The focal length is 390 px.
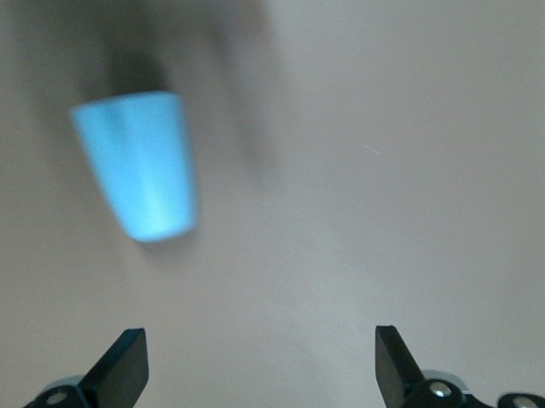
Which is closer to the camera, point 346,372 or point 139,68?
point 139,68

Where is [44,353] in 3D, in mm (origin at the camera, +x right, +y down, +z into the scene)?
(-206, 135, 361)

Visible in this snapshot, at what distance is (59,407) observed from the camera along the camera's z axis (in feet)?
0.337

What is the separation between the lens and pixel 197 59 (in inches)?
13.42

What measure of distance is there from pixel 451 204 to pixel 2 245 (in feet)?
1.348

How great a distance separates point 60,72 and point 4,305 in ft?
0.696

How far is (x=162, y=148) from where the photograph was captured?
301 mm

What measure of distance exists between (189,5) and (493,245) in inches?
14.24

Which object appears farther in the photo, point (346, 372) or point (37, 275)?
point (346, 372)

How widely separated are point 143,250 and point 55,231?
78 mm

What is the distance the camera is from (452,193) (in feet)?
1.194

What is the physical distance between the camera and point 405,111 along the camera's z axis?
0.353 metres

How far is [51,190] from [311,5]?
0.283 metres

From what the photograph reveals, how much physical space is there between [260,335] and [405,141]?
22.7cm

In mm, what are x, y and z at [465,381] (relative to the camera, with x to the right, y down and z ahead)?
(193, 178, 384)

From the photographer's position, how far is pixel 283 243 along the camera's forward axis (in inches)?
14.23

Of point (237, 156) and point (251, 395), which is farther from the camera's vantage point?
point (251, 395)

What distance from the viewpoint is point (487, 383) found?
38.5 cm

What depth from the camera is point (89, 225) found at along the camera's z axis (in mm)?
352

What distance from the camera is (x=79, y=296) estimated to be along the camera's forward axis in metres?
0.358

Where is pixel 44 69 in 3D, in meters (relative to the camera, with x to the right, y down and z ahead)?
(-0.197, -0.116, 0.337)
